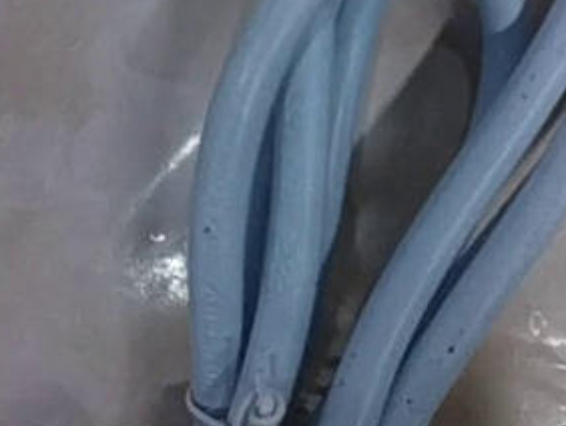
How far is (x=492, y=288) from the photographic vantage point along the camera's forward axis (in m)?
0.086

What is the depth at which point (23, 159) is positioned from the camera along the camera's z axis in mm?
113

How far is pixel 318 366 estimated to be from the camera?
0.363ft

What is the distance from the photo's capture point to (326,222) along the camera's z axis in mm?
93

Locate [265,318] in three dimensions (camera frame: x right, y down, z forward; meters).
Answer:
(-0.002, 0.013, 0.090)

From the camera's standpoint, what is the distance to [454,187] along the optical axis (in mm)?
86

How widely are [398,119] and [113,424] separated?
0.230ft

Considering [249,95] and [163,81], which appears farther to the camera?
[163,81]

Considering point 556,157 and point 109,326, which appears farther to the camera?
point 109,326

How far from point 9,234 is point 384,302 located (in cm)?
6.6

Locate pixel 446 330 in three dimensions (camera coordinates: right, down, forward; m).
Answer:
(0.020, 0.015, 0.086)

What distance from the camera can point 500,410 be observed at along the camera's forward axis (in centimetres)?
11.1

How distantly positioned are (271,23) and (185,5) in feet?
0.093

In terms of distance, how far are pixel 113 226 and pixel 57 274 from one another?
0.013 meters

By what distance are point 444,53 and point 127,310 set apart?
0.065 meters

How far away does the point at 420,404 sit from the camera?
86mm

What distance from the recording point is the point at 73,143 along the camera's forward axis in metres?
0.112

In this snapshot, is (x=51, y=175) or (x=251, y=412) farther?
(x=51, y=175)

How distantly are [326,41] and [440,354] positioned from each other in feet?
0.138

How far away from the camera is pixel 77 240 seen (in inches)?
4.48

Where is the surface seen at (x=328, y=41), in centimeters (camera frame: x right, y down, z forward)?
(0.6, -2.2, 8.9)
